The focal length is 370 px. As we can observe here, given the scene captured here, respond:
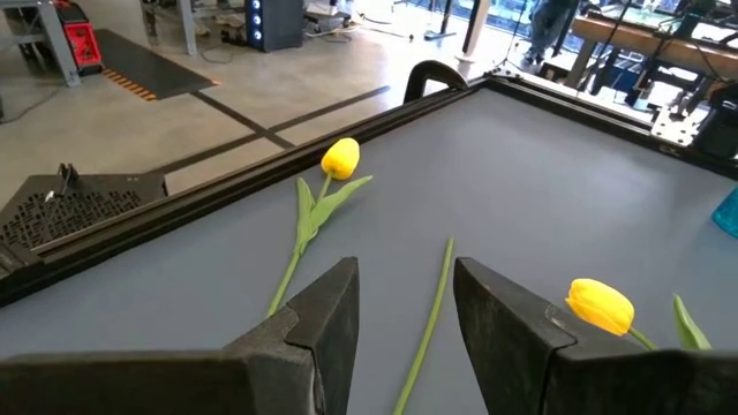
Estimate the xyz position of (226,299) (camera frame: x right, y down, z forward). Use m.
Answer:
(-0.103, 0.062, 0.261)

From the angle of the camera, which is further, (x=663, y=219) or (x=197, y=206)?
(x=663, y=219)

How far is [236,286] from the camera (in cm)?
27.1

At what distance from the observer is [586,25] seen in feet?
5.211

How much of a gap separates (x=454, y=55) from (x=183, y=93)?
253.6 cm

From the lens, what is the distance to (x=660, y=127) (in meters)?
0.602

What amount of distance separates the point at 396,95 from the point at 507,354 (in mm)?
2826

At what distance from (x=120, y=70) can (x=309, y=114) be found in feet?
4.559

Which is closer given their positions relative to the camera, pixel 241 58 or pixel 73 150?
pixel 73 150

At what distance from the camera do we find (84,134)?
1.920 m

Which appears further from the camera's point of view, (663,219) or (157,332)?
(663,219)

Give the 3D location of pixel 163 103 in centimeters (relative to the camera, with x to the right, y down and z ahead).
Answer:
(-127.4, -65.5, 225.0)

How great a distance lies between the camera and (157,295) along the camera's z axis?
25.6 centimetres

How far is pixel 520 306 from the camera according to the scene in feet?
0.241

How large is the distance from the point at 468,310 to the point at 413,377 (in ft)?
0.532

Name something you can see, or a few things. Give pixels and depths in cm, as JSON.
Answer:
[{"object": "bare green stem", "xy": [432, 318], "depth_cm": 27.1}]

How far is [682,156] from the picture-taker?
1.829 feet

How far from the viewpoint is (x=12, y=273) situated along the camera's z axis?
9.15 inches
